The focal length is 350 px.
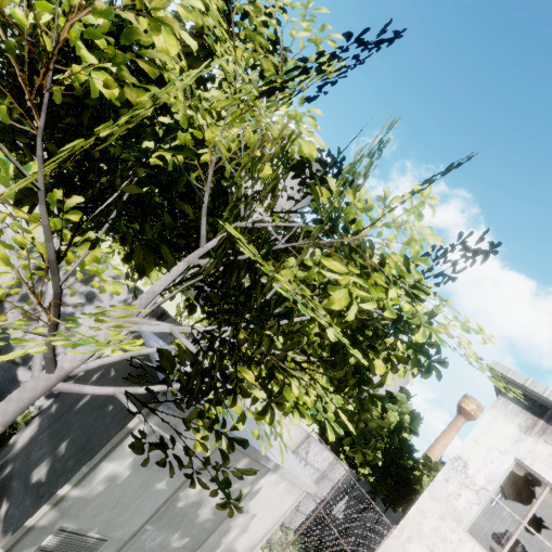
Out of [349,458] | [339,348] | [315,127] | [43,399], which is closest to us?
[339,348]

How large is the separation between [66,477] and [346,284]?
5.05 m

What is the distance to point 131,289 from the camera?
28.0 feet

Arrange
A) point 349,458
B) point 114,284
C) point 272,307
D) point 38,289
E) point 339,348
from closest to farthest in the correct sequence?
point 272,307
point 339,348
point 114,284
point 38,289
point 349,458

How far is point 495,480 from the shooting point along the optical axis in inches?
408

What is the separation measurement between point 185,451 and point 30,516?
10.0ft

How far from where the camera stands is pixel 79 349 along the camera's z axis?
13.3ft

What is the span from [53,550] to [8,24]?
7028 millimetres

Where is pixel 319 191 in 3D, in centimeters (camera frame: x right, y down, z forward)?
(43, -84, 336)

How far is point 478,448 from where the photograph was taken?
11056mm

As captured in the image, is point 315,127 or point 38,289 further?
point 38,289

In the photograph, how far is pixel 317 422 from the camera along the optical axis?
2083 centimetres

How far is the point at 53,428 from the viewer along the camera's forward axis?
628cm

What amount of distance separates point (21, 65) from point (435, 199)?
14.7ft

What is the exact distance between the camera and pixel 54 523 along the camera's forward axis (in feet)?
17.7

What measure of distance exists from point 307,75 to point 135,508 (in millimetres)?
6962

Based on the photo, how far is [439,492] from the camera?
10.9 meters

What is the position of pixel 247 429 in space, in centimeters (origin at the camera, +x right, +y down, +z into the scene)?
(-59, 329, 767)

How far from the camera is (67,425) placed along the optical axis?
6.14 m

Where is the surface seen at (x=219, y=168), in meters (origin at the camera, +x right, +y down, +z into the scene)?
(-1.49, -2.89, 9.20)

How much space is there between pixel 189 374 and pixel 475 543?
10.8 m

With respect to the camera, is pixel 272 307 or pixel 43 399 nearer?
pixel 272 307

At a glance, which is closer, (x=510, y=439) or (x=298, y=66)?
(x=298, y=66)
